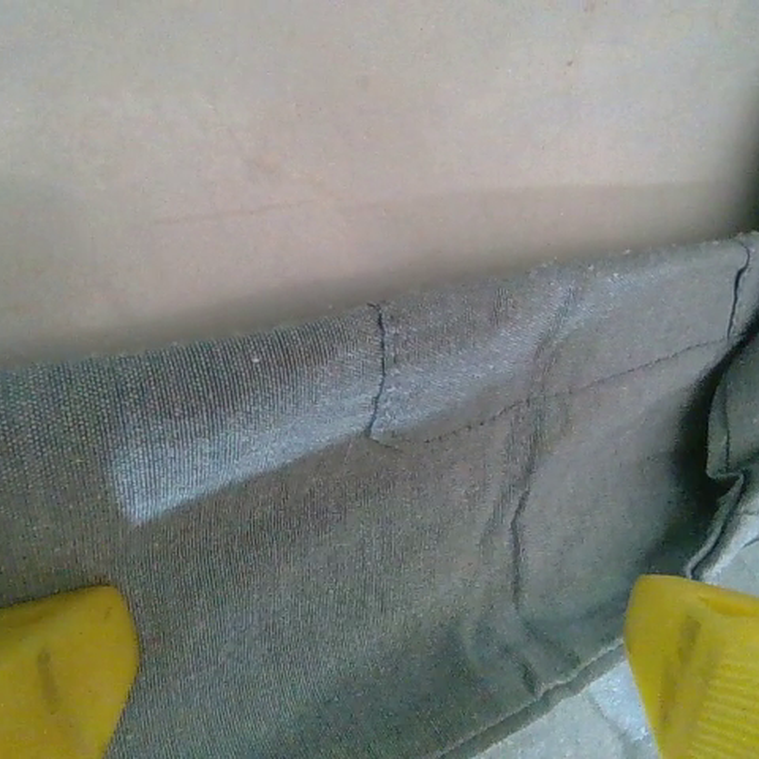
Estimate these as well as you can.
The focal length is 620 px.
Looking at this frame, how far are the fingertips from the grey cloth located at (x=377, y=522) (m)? 0.022 m
